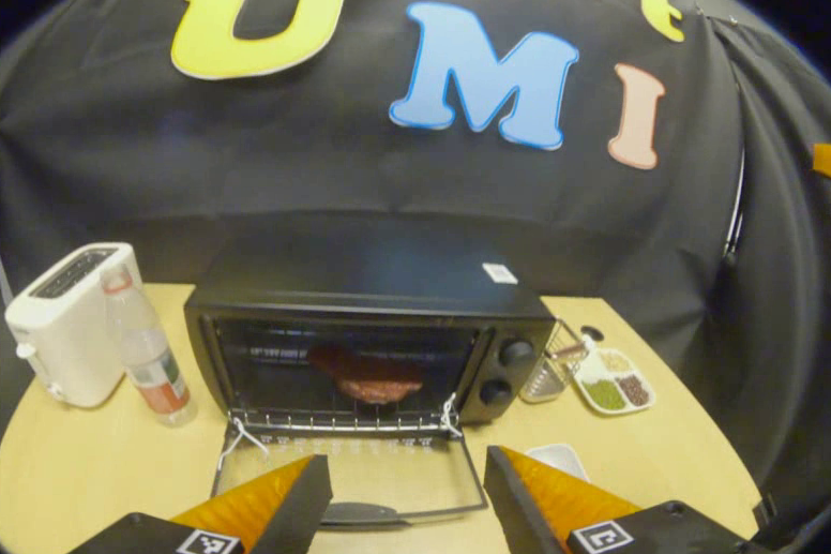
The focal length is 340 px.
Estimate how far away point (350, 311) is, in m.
0.28
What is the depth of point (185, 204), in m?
0.51
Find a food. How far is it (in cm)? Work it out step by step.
Pixel: (374, 379)
Edges: (315, 365), (417, 390)
Apparent size = √((417 − 315)² + (390 − 365)²) = 105 px
Real size ≈ 11.9 cm
Distance = focal length × real size / apparent size = 340 × 11.9 / 105 = 38.5 cm
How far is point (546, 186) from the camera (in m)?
0.61
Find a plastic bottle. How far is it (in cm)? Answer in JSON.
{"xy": [135, 326], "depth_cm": 26.0}
